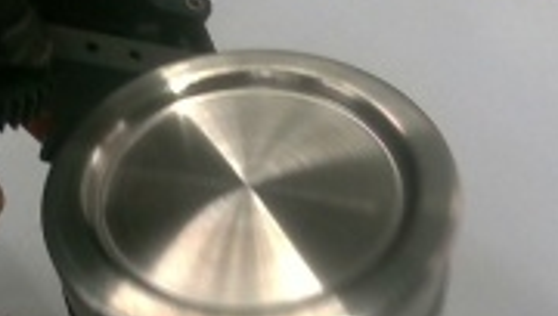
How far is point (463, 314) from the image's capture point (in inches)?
10.64

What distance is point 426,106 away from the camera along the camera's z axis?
0.360 meters

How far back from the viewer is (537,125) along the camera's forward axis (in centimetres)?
34.7

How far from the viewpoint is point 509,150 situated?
0.336m

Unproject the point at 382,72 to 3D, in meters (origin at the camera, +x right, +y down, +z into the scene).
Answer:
(0.056, -0.046, 0.381)

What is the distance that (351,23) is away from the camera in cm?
41.5

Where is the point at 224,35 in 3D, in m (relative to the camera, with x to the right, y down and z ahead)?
(-0.033, -0.072, 0.411)

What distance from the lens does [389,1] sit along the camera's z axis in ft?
1.409

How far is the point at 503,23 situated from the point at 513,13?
11 mm

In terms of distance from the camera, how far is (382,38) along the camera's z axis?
0.403 meters

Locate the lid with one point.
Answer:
[252,212]

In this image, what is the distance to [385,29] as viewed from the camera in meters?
0.409

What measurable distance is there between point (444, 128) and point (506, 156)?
0.034 metres
